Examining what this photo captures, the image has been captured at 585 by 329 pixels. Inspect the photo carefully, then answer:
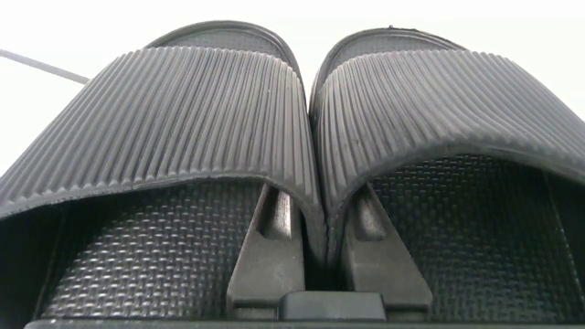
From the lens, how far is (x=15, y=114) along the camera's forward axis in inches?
51.85
